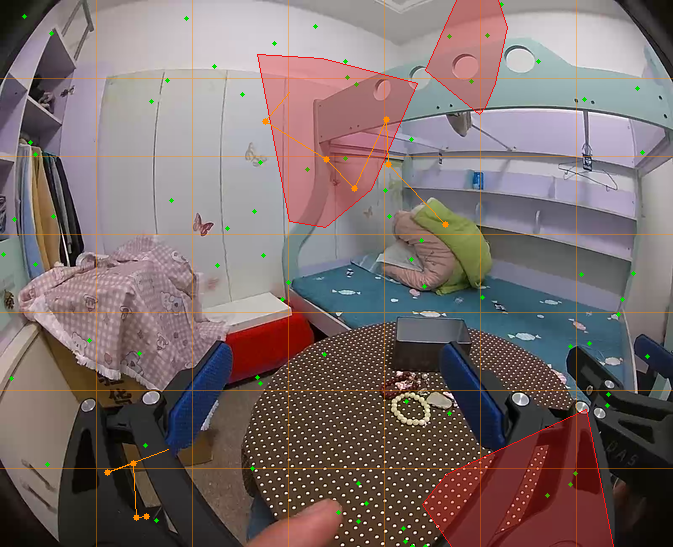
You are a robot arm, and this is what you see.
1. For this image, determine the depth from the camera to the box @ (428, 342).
0.42 m
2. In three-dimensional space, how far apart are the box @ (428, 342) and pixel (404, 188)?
1.96 m
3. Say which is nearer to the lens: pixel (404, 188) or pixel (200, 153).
pixel (200, 153)
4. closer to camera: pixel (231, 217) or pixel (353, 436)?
pixel (353, 436)
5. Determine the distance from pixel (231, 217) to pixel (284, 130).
0.65 m
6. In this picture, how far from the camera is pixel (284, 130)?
1.44 m
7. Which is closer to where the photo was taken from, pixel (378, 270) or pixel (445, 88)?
pixel (445, 88)
